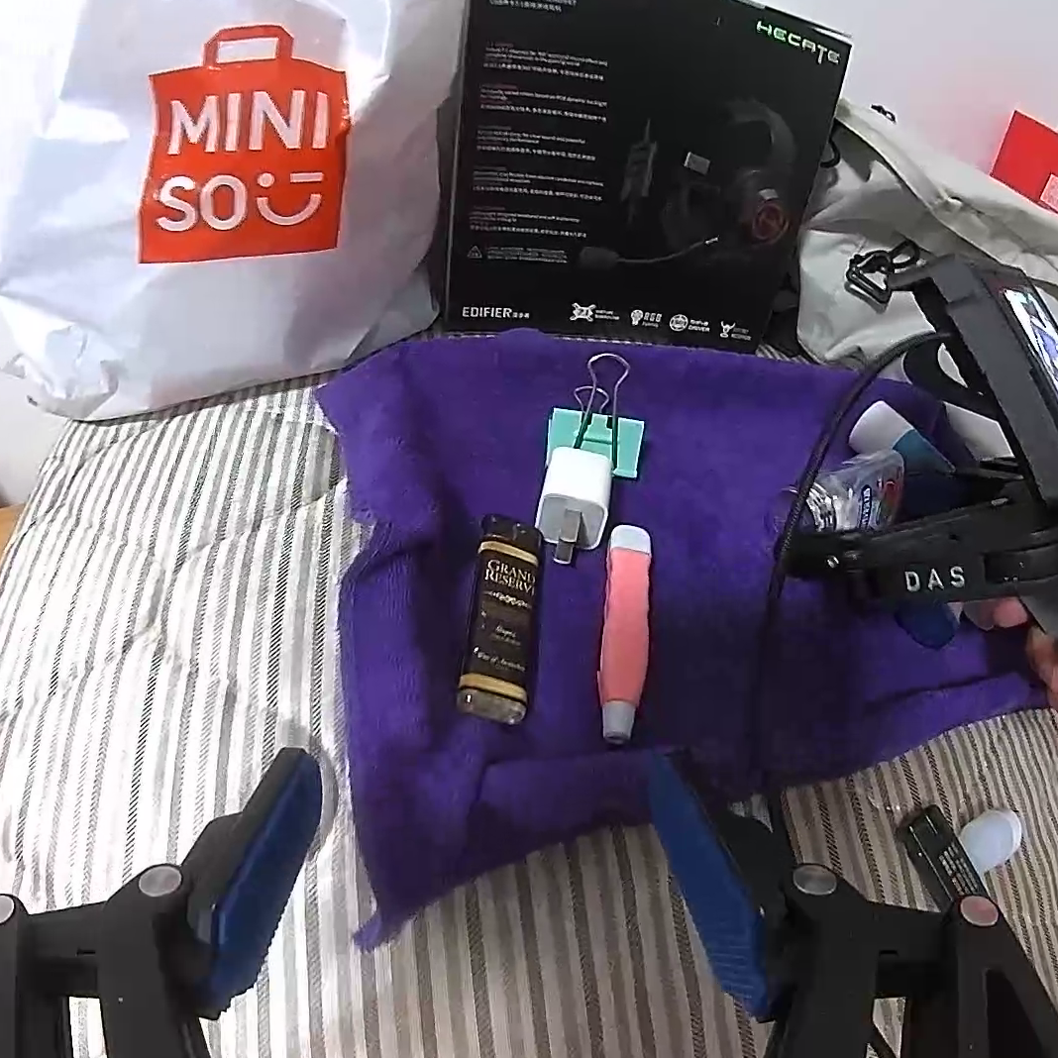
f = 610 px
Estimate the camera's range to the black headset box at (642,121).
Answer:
233 millimetres.
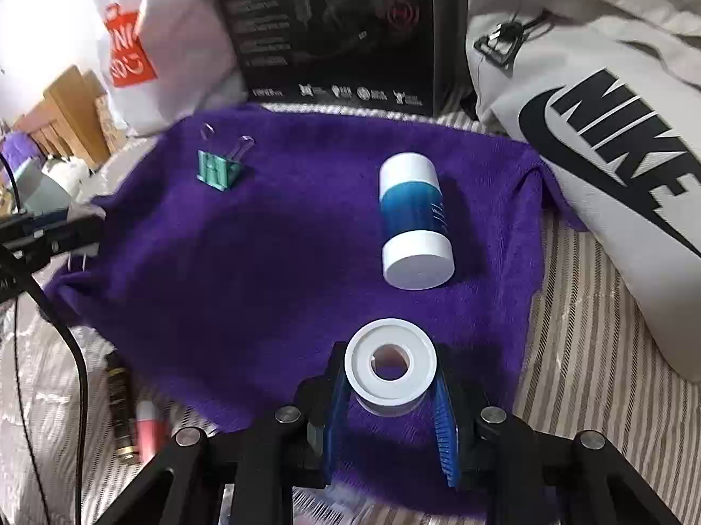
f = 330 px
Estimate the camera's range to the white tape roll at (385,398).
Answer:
92 millimetres.
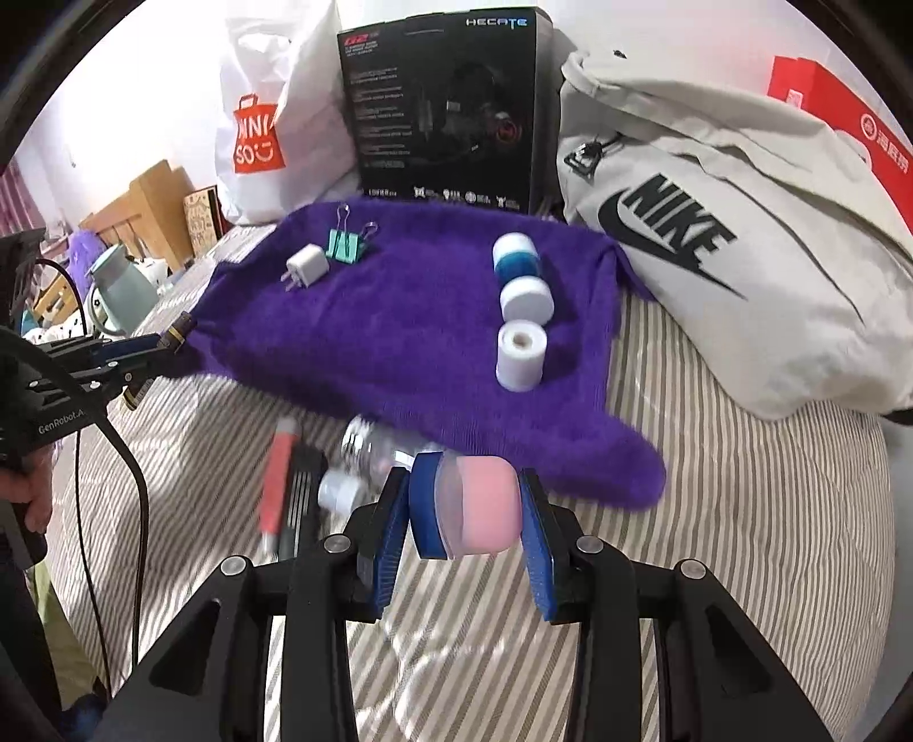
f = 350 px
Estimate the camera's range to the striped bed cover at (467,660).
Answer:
132 millimetres.
